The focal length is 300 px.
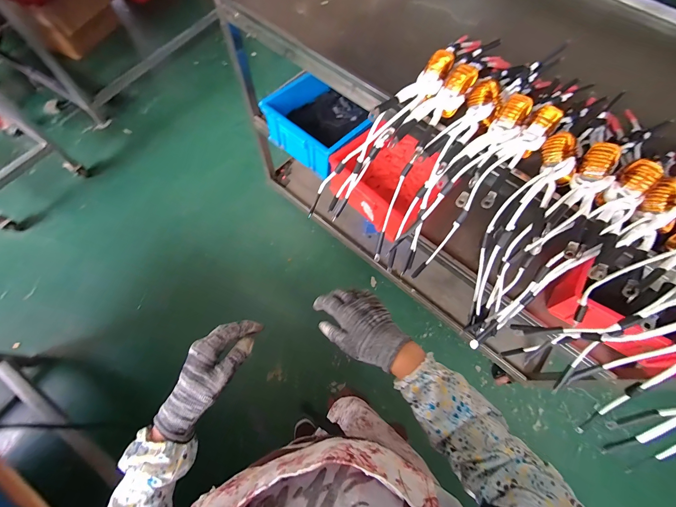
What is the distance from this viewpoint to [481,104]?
0.582 m

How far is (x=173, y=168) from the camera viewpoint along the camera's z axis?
169.5 cm

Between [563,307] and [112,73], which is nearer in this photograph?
[563,307]

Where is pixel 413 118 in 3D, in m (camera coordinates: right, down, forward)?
(0.148, -0.265, 0.587)

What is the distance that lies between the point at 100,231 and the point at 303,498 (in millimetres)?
1792

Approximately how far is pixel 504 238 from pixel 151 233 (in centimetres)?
162.9

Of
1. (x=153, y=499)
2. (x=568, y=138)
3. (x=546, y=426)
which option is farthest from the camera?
(x=546, y=426)

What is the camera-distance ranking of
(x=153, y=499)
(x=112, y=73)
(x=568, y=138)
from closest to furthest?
(x=153, y=499), (x=568, y=138), (x=112, y=73)

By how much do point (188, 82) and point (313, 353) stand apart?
1.977 meters

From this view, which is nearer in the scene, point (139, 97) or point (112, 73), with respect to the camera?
point (139, 97)

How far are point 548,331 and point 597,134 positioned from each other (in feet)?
1.315

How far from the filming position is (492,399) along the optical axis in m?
1.313

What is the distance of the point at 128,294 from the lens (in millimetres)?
1420

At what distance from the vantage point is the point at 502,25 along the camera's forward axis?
0.998 m

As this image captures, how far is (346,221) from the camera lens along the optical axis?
1407 mm

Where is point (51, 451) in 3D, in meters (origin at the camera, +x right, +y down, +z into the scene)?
(-1.258, 0.869, 1.296)

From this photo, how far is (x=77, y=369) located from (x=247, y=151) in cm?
129.5

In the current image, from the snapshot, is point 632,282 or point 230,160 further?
point 230,160

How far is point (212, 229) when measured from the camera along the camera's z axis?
1548 millimetres

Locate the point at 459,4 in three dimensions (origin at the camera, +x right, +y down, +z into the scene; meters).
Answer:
(0.429, -0.881, 1.056)

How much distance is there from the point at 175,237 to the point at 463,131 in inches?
57.43

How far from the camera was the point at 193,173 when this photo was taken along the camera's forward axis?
1676 mm

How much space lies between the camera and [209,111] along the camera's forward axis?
1.771 metres
